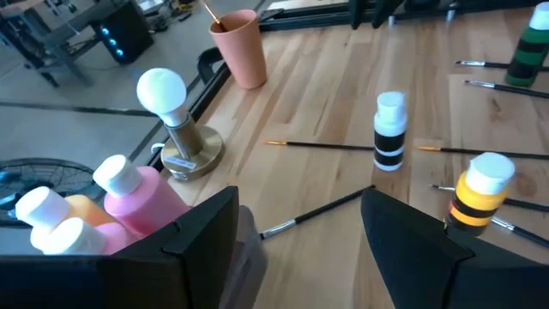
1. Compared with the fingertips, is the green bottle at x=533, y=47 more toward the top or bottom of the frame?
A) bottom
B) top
B
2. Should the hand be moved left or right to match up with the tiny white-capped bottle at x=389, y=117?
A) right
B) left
A
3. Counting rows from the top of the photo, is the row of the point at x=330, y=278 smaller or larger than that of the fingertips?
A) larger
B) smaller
A
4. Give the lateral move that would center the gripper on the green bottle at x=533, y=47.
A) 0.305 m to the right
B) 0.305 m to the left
A
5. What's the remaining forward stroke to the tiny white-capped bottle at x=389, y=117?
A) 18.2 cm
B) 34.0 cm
A
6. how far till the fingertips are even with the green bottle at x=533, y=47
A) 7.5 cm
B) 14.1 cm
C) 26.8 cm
C
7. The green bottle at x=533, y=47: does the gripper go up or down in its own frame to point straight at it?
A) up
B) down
A
